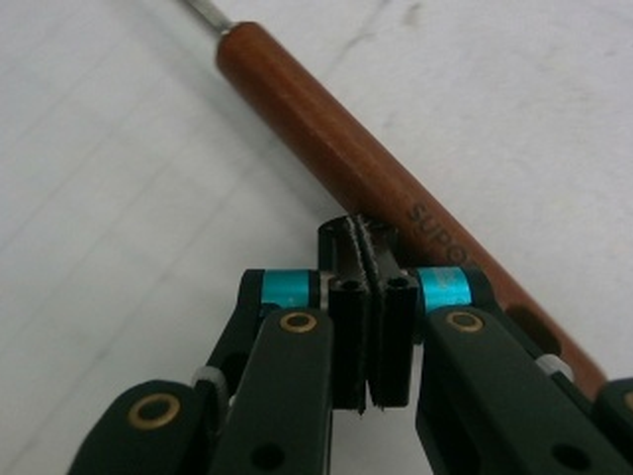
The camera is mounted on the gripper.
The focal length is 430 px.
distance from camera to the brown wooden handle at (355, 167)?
Depth: 0.11 metres.

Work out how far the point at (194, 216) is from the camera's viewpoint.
Estimated at 0.12 metres.

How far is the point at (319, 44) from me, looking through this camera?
The camera is 0.14 metres from the point at (319, 44).

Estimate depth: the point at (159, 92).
0.13 metres.

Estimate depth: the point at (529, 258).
I'd say 0.12 metres.

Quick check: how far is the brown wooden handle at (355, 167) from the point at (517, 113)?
~0.06 metres

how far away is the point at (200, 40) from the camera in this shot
The depth is 0.13 metres.

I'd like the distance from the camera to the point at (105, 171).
It's about 0.12 metres away.

